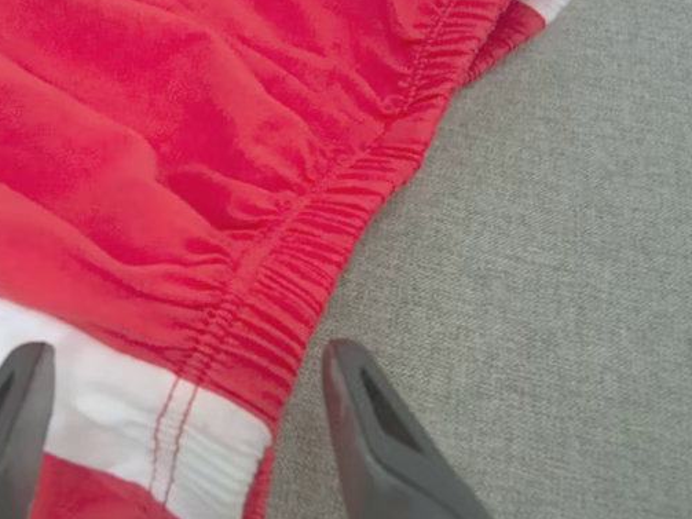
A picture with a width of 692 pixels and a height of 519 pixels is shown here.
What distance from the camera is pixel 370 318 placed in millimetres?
158

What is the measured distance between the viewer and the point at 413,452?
0.288 feet

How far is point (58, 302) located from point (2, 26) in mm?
90

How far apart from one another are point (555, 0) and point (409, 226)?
0.083m

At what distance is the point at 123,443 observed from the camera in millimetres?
118

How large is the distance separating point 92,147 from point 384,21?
83 mm

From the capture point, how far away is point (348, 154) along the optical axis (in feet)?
0.547

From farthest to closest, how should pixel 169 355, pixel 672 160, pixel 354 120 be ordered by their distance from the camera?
1. pixel 672 160
2. pixel 354 120
3. pixel 169 355

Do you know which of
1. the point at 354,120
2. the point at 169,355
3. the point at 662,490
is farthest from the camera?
the point at 354,120

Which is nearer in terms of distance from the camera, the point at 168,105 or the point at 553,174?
the point at 168,105

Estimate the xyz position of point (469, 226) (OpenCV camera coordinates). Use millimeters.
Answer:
(29, -8, 176)

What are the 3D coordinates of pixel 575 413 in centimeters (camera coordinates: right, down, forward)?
(4.8, 3.3, 15.6)

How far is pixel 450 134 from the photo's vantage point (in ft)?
0.626

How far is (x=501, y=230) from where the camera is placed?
177 millimetres

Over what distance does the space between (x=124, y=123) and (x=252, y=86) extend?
0.109 feet

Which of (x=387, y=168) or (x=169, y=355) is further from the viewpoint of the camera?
(x=387, y=168)

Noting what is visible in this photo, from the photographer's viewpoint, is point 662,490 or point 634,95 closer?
point 662,490

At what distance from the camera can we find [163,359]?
0.406ft

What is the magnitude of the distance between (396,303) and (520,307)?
0.093 ft

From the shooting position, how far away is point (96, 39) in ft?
0.559

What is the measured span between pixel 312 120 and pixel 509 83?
6.6cm

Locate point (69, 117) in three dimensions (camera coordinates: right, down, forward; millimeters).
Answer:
(-66, -35, 155)

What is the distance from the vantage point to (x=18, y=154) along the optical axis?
0.499ft
